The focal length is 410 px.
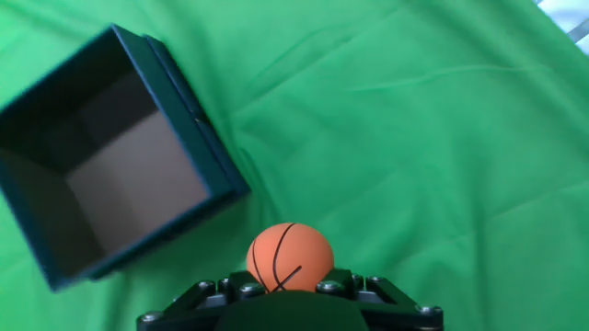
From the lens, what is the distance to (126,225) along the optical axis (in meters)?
0.38

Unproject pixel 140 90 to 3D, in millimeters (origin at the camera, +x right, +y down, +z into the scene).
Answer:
(-140, -64, 373)

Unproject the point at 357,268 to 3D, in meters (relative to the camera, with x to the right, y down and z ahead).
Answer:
(0.050, 0.088, 0.343)

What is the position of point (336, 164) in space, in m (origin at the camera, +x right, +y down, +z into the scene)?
(0.033, 0.002, 0.344)

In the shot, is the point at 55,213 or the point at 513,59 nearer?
the point at 513,59

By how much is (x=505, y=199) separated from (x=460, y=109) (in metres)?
0.08

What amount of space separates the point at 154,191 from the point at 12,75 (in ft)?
0.61

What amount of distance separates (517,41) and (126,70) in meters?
0.32

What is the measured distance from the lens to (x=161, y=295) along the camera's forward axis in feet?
1.24

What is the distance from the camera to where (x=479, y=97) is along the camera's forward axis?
1.053ft

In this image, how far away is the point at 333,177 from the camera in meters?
0.34

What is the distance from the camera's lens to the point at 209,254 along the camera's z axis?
0.37 meters

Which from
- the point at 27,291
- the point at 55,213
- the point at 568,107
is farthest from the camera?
the point at 27,291

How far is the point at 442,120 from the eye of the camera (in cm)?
32.7

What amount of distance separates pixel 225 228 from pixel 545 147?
0.862 ft

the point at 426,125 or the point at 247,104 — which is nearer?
the point at 426,125

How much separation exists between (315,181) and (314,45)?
113 mm

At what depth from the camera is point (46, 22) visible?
393 millimetres

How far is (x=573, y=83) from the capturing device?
307 mm

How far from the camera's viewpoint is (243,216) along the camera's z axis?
1.183 ft

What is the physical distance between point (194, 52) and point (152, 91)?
8.3 centimetres

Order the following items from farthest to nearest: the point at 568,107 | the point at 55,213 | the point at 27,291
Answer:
1. the point at 27,291
2. the point at 55,213
3. the point at 568,107
